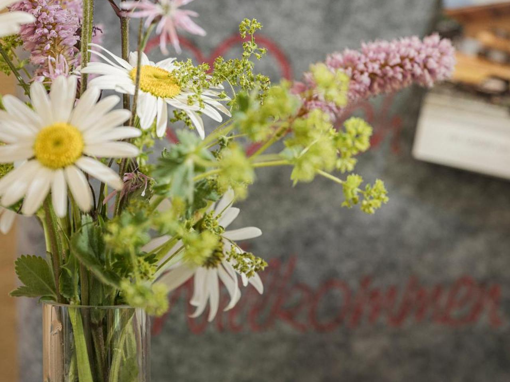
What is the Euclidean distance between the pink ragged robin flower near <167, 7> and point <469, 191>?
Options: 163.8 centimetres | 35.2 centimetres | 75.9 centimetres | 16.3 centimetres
35.2 centimetres
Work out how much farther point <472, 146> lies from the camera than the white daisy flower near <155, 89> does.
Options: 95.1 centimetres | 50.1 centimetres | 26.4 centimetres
26.4 centimetres
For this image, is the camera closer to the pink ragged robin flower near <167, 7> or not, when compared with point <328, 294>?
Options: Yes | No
Yes
